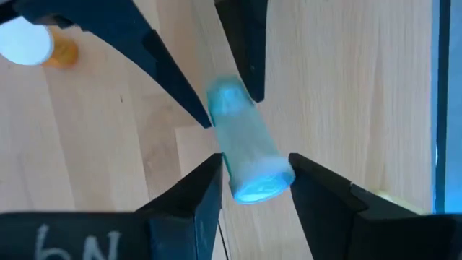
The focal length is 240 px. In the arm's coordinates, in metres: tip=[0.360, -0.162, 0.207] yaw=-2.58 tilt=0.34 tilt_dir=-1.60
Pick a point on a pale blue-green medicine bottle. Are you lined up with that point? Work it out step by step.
Pale blue-green medicine bottle: at (262, 175)
Spot straight below the gripper: (252, 169)
Gap right in the image ≈ 0.000 m
Gap up in the image ≈ 0.001 m
Image right, in the arm's axes = (cos(yaw), sin(yaw)) = (cos(-2.58), sin(-2.58)) = (-0.846, -0.533)
Image up, in the arm's axes = (-sin(yaw), cos(yaw)) = (0.533, -0.846)
Move = gap right × image right + gap up × image up = 0.000 × (-0.846, -0.533) + 0.001 × (0.533, -0.846) = (0.001, -0.001) m
Target = tip + move = (0.360, -0.162) + (0.001, -0.001) = (0.361, -0.163) m
Distance to move = √(0.001² + (-0.001)²) = 0.001 m
Lined up (within 0.02 m)? 0.001 < 0.02, so yes
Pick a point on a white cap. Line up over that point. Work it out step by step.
White cap: at (26, 38)
Spot straight below the gripper: (252, 169)
Gap right in the image ≈ -0.172 m
Gap up in the image ≈ 0.094 m
Image right, in the arm's axes = (cos(yaw), sin(yaw)) = (cos(-2.58), sin(-2.58)) = (-0.846, -0.533)
Image up, in the arm's axes = (-sin(yaw), cos(yaw)) = (0.533, -0.846)
Move = gap right × image right + gap up × image up = -0.172 × (-0.846, -0.533) + 0.094 × (0.533, -0.846) = (0.196, 0.012) m
Target = tip + move = (0.360, -0.162) + (0.196, 0.012) = (0.556, -0.150) m
Distance to move = √(0.196² + 0.012²) = 0.196 m
Lined up already (within 0.02 m)? 0.196 ≥ 0.02, so no
